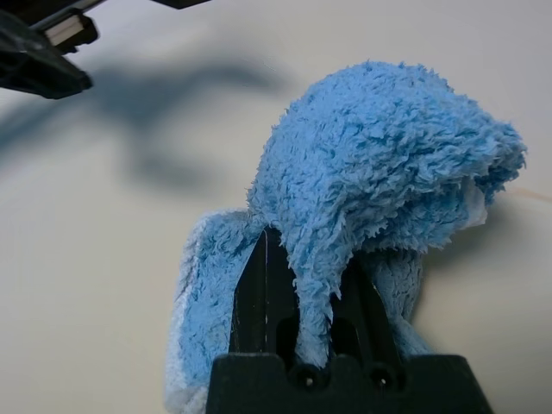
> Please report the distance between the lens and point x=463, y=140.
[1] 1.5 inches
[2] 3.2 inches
[2]
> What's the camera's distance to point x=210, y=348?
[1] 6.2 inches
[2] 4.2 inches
[2]
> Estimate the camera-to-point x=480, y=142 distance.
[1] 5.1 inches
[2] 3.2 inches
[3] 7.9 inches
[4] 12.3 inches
[2]
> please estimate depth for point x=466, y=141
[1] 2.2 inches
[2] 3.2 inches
[2]
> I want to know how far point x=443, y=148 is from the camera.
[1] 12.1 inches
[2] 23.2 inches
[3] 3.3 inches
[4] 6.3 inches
[3]
